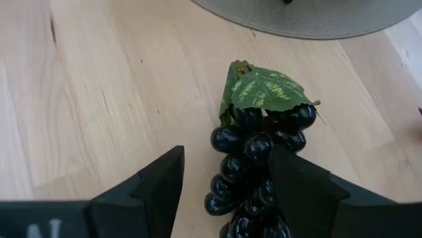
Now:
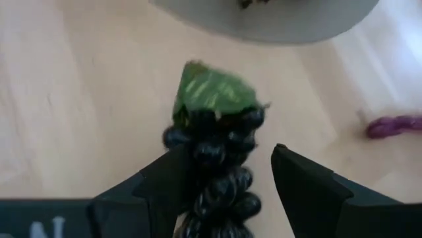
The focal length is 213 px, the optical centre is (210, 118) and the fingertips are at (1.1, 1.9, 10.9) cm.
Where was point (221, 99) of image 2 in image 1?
[270, 97]
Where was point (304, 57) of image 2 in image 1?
[353, 51]
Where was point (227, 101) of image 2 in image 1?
[277, 99]
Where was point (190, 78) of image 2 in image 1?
[237, 77]
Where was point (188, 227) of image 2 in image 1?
[237, 225]
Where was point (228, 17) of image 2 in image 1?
[271, 13]
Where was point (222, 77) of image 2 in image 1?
[269, 75]
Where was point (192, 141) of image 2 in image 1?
[241, 141]
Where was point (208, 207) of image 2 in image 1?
[260, 204]
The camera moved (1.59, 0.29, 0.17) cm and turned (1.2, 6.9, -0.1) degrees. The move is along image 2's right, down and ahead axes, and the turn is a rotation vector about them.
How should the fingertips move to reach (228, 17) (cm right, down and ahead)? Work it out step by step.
In image 1: (271, 13)
Lens distortion: small
Without the rotation = (271, 13) rotated by (-1.2, -6.9, 0.1) degrees = (244, 21)
Shift in x = 244 - 228 = 16 px
Pixels from centre = 244 - 210 = 34 px
Depth = (focal length × move right - pixels from centre × move ahead) / shift = (213 × 1.59 - 34 × 0.17) / 16 = (338.67 - 5.78) / 16 = 332.89 / 16 = 20.8 cm
Right of the camera = (x - centre x) × depth / focal length = (228 - 210) × 20.8 / 213 = 1.8 cm
Down from the camera = (y - centre y) × depth / focal length = (17 - 118) × 20.8 / 213 = -9.9 cm
Offset = (right, down, depth) - fingertips = (1.8, -9.9, 20.8) - (1.1, 1.9, 10.9) = (0.7, -11.8, 9.9) cm
Between the fingers? no
